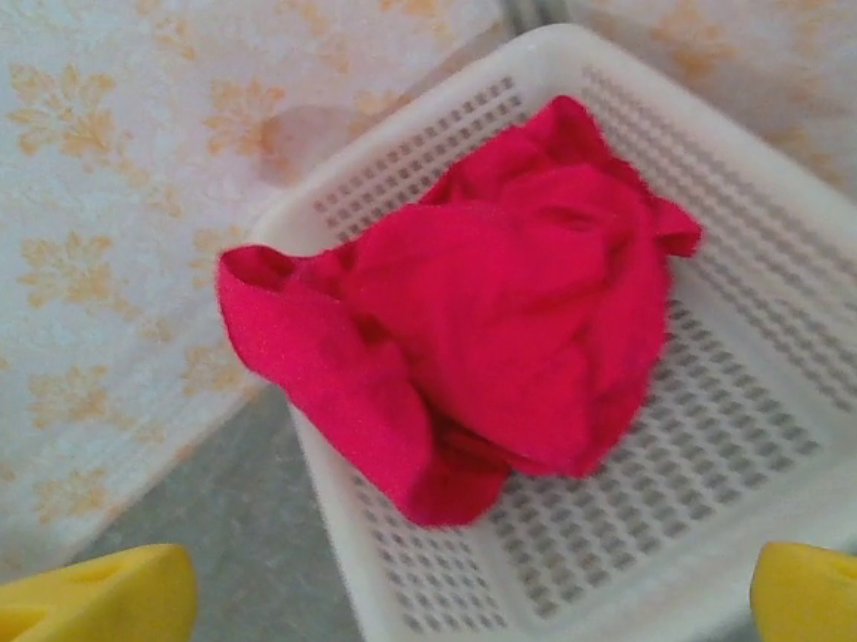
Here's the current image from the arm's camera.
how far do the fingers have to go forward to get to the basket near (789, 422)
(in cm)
18.7 centimetres.

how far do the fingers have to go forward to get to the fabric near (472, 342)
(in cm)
22.2 centimetres.

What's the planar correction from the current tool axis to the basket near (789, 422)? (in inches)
6.5 inches to the right and 3.7 inches down.

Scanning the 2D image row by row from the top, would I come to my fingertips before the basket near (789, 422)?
No.

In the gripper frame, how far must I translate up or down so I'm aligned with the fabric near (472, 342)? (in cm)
6.3 centimetres down.

